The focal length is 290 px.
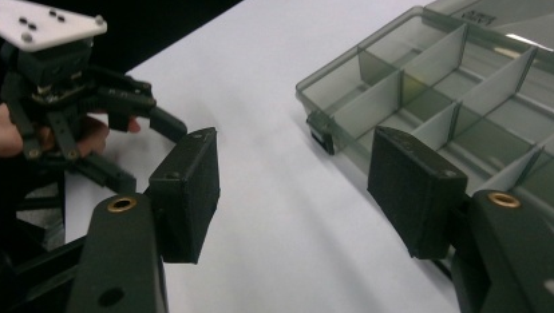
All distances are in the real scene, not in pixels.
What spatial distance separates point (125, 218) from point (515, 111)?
25.5cm

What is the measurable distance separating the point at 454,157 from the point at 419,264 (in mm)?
81

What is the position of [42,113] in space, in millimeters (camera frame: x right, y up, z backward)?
(-183, 34, -222)

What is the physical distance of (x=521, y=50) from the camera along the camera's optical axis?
196 millimetres

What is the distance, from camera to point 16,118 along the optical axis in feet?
0.681

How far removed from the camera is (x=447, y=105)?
0.629 ft

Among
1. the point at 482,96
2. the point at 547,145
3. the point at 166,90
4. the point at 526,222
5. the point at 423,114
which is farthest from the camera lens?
the point at 166,90

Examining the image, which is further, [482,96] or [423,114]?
[423,114]

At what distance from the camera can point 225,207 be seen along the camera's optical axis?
0.244 m

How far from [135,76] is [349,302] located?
41.4 centimetres

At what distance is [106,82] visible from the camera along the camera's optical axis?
0.260 m

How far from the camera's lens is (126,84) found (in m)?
0.264

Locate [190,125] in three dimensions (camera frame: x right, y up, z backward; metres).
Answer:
(-0.096, 0.035, -0.322)

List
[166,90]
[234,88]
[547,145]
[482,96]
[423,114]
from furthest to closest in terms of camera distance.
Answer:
[166,90] → [234,88] → [423,114] → [482,96] → [547,145]

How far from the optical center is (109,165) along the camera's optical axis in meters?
0.209

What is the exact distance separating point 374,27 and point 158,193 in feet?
1.038

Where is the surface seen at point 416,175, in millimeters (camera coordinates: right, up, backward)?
(39, -5, -82)

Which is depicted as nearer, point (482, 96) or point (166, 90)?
point (482, 96)

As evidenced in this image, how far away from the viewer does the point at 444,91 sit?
0.780 ft

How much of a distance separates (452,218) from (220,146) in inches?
9.33

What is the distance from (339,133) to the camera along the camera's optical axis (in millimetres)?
204

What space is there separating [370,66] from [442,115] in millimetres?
83

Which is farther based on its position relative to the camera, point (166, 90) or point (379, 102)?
point (166, 90)
